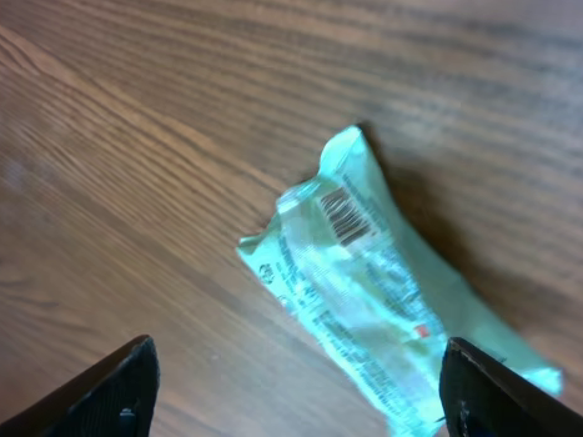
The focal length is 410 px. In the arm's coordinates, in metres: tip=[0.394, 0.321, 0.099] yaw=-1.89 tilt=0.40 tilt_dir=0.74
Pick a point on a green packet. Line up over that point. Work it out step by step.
Green packet: pixel (373, 294)
Where the gripper would land: (358, 263)
Error right in the picture ~ 0.006 m
Error up in the picture ~ -0.012 m
Picture right, in the arm's axes = (cos(yaw), sin(yaw)) = (cos(-1.89), sin(-1.89)) = (-0.314, -0.949)
Picture up, in the arm's axes = (-sin(yaw), cos(yaw)) = (0.949, -0.314)
Move = error right * picture right + error up * picture up = 0.006 * (-0.314, -0.949) + (-0.012) * (0.949, -0.314) = (-0.013, -0.002) m
New position = tip + move = (0.394, 0.321) + (-0.013, -0.002) = (0.381, 0.319) m
Length of the move = sqrt((-0.013)**2 + (-0.002)**2) = 0.013 m
Lined up already (within 0.02 m)? 0.013 < 0.02, so yes
